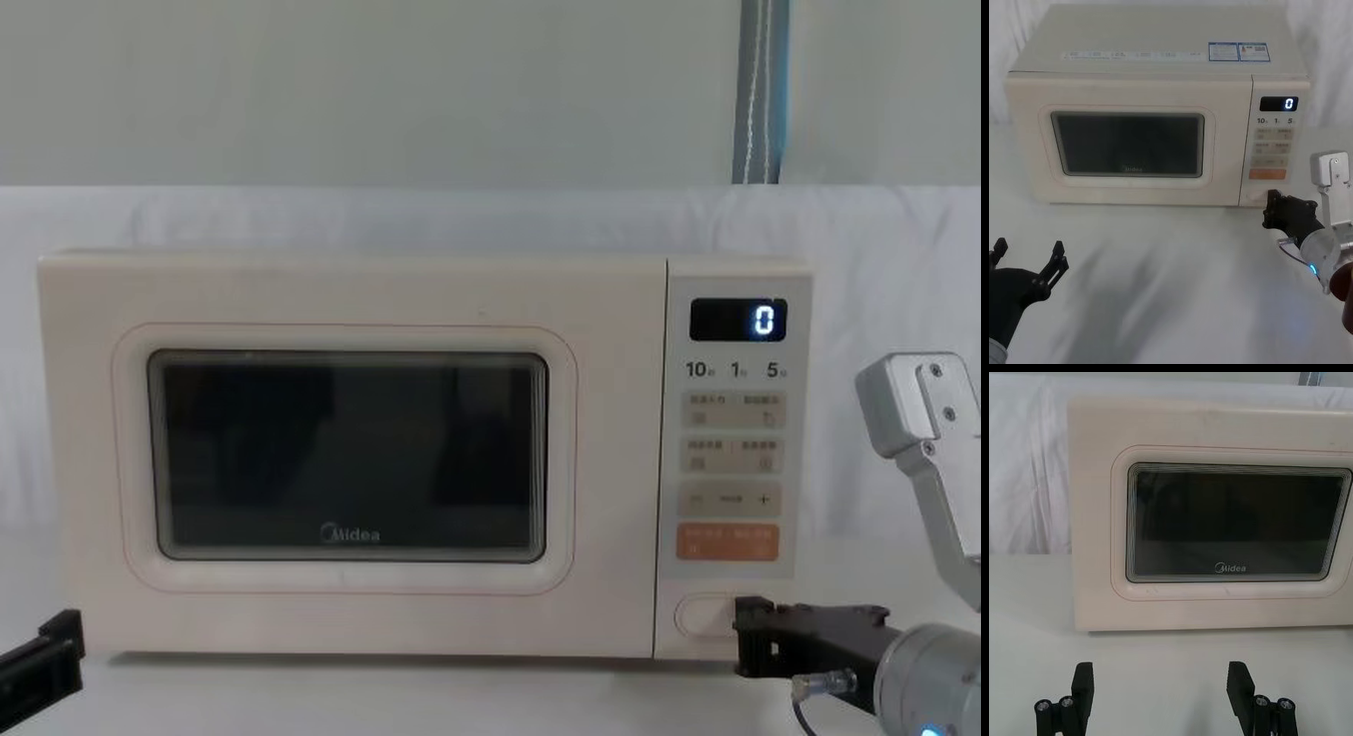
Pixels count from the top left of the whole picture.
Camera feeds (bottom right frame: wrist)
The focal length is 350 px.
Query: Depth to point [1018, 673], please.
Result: around 13 inches
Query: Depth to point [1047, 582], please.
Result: around 20 inches
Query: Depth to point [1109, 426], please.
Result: around 12 inches
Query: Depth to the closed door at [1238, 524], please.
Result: around 14 inches
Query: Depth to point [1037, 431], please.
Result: around 24 inches
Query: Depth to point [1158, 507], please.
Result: around 13 inches
